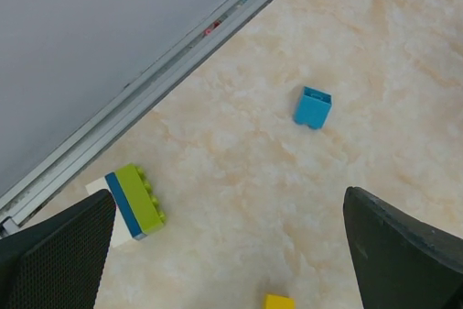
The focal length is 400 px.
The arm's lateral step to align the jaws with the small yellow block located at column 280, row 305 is 4.5 centimetres to the right.
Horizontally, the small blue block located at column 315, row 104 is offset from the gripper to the right.
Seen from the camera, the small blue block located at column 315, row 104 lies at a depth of 40.0 centimetres.
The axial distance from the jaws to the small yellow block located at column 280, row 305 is 3.4 centimetres.
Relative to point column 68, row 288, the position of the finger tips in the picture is higher.
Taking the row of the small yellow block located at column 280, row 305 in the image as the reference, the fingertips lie above it.
